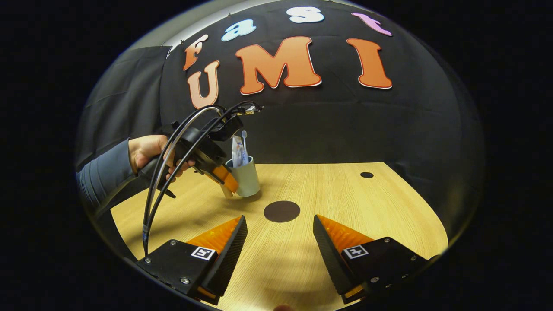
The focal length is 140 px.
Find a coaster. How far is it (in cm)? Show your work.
Position in the image: (281, 211)
Opposite edges: (263, 211), (300, 211)
Size in the image = 300 - 263 = 37 px
Actual size ~ 8.7 cm
Depth = focal length * actual size / size in the image = 140 * 8.7 / 37 = 32.9 cm
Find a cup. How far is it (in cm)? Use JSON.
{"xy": [246, 178], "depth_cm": 33.7}
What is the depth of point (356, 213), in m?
0.260
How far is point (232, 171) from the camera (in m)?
0.321
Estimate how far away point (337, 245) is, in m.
0.081
